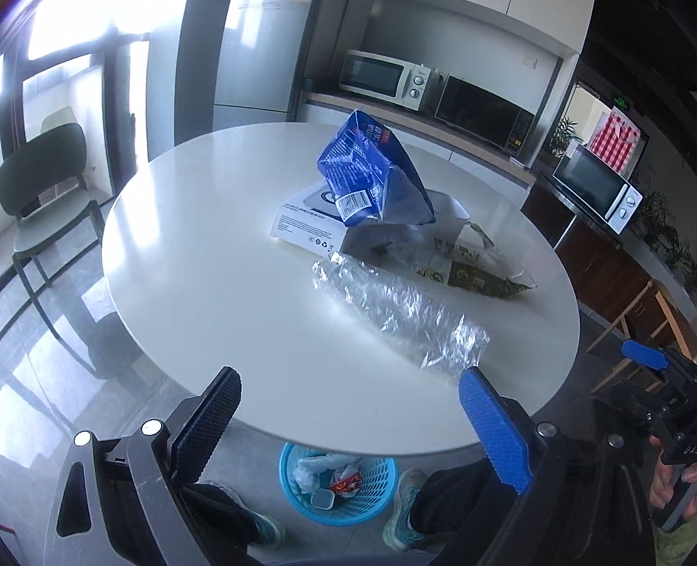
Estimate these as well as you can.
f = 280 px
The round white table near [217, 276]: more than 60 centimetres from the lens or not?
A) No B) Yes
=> A)
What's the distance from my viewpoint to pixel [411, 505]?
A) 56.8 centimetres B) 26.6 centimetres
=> A)
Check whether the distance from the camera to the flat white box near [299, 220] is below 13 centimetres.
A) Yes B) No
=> B)
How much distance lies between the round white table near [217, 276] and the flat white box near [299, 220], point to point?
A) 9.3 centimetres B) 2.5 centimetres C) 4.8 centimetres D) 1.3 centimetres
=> A)
